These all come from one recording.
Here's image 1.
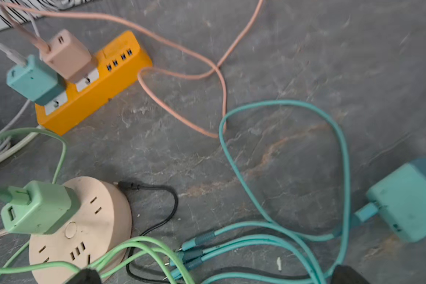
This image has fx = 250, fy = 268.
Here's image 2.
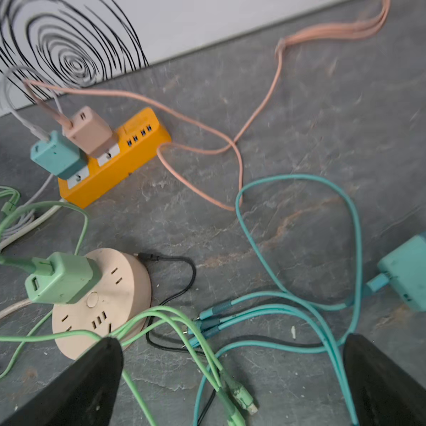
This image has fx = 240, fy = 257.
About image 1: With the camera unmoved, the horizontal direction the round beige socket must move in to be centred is right.
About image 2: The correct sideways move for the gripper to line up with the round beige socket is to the left.
